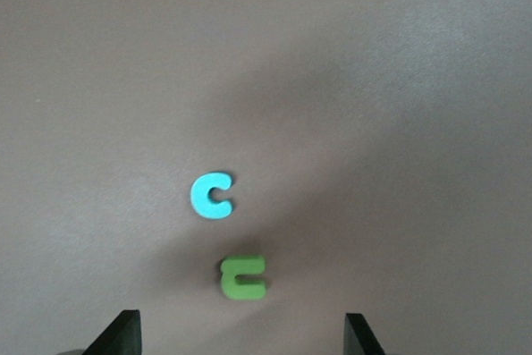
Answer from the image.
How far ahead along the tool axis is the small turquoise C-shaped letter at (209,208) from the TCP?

0.027 m

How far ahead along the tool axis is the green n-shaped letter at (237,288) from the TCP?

0.029 m

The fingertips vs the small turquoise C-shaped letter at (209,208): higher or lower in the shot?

Lower

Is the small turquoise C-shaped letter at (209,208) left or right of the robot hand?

Left

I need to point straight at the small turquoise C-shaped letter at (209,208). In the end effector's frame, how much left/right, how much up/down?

Left: 0.019 m, up: 0.055 m

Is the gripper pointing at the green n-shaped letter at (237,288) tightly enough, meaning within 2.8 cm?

Yes

